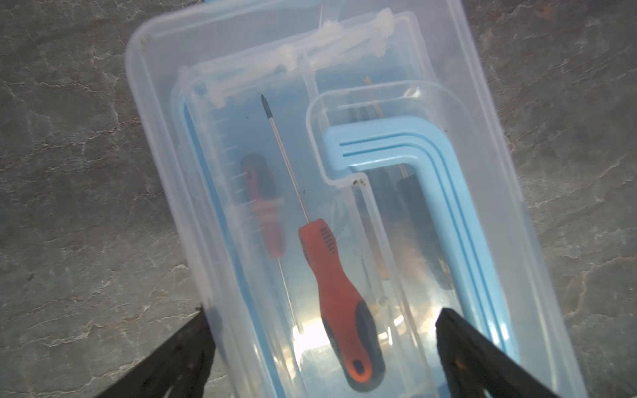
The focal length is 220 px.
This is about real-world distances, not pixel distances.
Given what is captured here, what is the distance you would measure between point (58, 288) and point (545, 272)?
0.454m

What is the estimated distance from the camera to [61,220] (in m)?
0.191

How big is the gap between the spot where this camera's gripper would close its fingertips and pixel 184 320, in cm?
16.5

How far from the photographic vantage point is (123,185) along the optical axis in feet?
0.640

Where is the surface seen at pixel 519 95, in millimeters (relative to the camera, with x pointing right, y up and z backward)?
(204, 96, -227)

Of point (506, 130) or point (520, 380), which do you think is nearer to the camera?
point (520, 380)

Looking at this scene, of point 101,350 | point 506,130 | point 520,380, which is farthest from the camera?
point 506,130

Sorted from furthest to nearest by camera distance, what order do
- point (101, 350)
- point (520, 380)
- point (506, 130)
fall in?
point (506, 130), point (101, 350), point (520, 380)

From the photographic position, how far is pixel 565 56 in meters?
0.233

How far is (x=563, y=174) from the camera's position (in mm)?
229

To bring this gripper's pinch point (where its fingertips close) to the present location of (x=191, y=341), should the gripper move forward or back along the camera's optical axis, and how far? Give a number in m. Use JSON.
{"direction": "back", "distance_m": 0.018}

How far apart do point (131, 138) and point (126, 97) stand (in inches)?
1.38

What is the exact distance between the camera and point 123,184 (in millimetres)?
195

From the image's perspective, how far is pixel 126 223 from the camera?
0.195 m

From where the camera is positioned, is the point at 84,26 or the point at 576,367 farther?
the point at 576,367

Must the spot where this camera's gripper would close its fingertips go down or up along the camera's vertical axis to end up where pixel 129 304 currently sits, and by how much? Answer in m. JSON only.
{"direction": "down", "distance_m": 0.038}

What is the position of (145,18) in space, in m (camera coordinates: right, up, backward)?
(-0.156, 0.149, -0.199)

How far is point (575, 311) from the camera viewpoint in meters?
0.228

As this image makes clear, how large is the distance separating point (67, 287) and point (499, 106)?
429mm

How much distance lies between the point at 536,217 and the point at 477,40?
0.178 meters

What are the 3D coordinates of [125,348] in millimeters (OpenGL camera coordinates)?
(-168, -124, -192)

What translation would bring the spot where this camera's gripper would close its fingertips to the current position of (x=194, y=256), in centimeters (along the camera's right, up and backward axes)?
(-11.0, 0.1, -10.1)

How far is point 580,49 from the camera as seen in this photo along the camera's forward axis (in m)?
0.235

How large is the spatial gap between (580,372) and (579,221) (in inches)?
5.65

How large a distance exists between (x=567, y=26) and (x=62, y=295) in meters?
0.543

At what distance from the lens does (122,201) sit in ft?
0.639

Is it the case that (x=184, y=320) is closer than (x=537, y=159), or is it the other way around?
(x=184, y=320)
